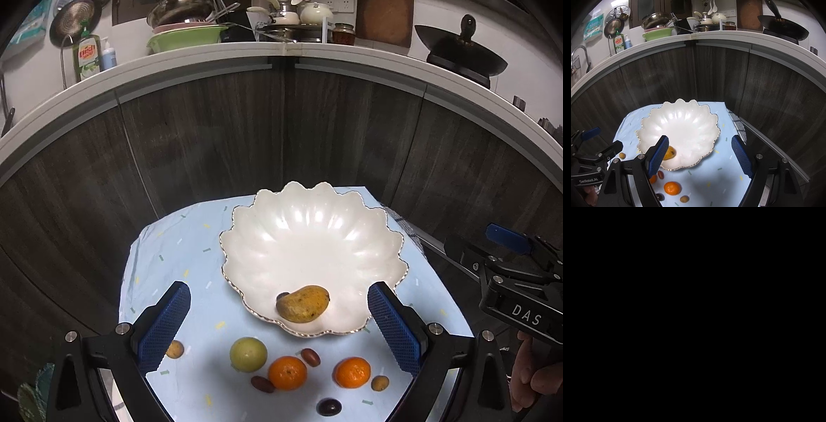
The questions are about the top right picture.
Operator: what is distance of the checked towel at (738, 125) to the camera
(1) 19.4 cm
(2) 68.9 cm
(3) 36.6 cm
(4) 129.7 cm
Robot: (3)
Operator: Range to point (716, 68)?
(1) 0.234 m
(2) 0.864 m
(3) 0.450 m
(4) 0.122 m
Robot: (3)
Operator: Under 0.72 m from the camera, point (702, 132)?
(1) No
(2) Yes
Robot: (2)
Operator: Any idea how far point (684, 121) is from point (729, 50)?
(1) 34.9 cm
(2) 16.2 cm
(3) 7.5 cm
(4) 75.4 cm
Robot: (1)
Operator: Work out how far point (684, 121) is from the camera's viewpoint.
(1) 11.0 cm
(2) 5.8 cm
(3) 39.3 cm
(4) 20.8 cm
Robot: (3)
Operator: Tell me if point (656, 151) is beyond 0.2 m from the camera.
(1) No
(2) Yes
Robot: (1)
